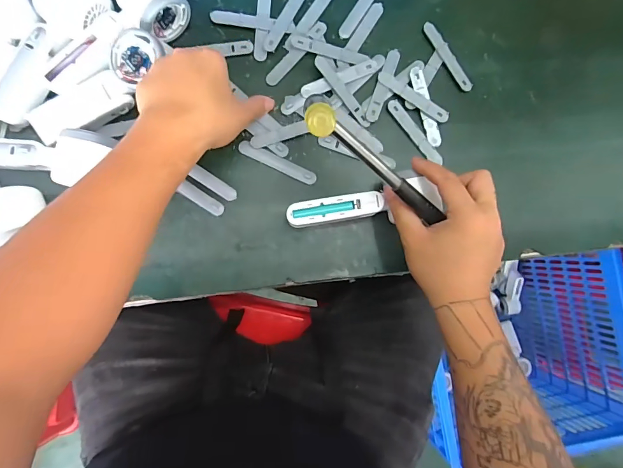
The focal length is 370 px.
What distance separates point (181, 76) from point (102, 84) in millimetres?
130

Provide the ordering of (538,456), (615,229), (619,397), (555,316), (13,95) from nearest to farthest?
(538,456) < (13,95) < (615,229) < (619,397) < (555,316)

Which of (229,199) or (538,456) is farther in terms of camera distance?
(229,199)

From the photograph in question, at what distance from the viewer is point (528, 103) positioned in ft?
1.552

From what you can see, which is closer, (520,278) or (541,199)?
(541,199)

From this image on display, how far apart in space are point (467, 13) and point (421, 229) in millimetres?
298

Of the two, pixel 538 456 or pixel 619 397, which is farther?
pixel 619 397

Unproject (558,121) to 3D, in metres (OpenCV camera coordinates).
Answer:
(0.308, -0.140, 0.467)

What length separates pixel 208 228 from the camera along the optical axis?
1.397 ft

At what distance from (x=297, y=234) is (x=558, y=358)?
3.367 ft

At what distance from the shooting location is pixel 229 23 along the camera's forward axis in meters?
0.435

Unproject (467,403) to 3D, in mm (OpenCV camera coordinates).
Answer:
(143, 155, 343)

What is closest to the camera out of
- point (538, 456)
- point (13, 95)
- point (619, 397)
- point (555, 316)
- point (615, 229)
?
point (538, 456)

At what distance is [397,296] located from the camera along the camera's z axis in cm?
56.5

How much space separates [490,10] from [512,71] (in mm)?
80

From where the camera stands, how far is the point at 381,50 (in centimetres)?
45.1

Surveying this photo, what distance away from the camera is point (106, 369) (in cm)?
47.5

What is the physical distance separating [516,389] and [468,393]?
0.040 metres

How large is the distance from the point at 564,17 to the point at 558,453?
509mm

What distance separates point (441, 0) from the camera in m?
0.458

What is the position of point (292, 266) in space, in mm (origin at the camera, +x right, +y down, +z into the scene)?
(-21, 37, 429)

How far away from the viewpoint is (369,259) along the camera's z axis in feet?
1.446

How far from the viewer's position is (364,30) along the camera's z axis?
0.451 m
